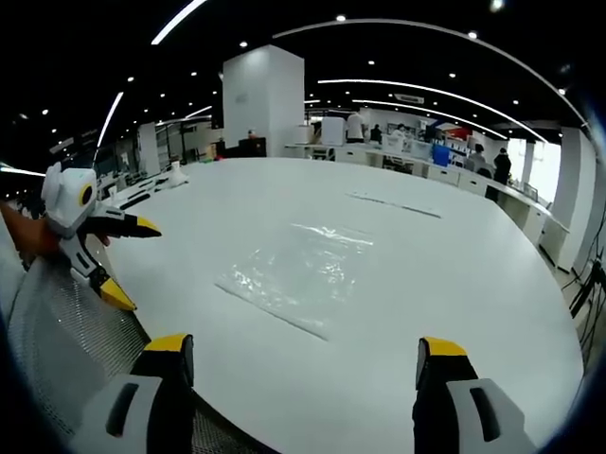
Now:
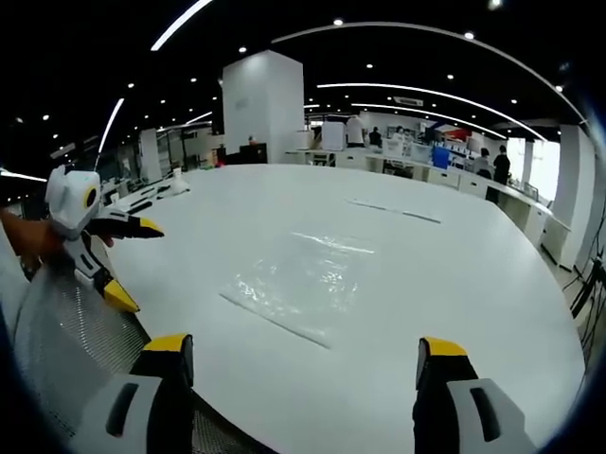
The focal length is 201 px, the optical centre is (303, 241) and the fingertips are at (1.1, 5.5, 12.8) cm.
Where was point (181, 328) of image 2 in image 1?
[178, 321]
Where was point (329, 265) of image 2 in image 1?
[327, 256]
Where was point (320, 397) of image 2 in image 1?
[318, 392]
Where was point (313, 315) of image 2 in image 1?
[311, 307]
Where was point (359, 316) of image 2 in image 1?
[358, 308]
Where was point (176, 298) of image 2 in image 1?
[173, 290]
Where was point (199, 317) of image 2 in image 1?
[196, 309]
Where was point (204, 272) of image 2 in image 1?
[201, 263]
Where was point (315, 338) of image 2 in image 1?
[313, 329]
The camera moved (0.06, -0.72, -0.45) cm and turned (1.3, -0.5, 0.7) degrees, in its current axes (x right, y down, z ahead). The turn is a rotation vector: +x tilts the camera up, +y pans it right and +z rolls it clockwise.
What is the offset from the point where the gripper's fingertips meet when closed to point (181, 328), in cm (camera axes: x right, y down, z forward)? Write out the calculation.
In image 1: (178, 321)
Lens distortion: too large to triangulate
Estimated depth ≈ 20.2 cm
Right of the camera ≈ -15.5 cm
Down from the camera ≈ 11.0 cm
From the fingertips = (right, down, depth) − fingertips = (-15.5, 11.0, 20.2) − (1.1, 5.5, 12.8) = (-16.6, 5.5, 7.4) cm
Between the fingers? no
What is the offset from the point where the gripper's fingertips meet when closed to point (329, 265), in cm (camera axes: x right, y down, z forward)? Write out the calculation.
In image 1: (327, 256)
Lens distortion: small
With the camera's turn undone = (327, 256) rotated by (-1.3, 0.5, -0.7) degrees = (329, 260)
Parallax in y = 260 − 265 = -5 px, too small to triangulate
Estimated depth ≈ 31.9 cm
Right of the camera = (x − centre x) × depth / focal length = (329 − 303) × 31.9 / 201 = 4.1 cm
Down from the camera = (y − centre y) × depth / focal length = (265 − 241) × 31.9 / 201 = 3.8 cm
From the fingertips = (right, down, depth) − fingertips = (4.1, 3.8, 31.9) − (1.1, 5.5, 12.8) = (3.0, -1.7, 19.1) cm
Between the fingers? no
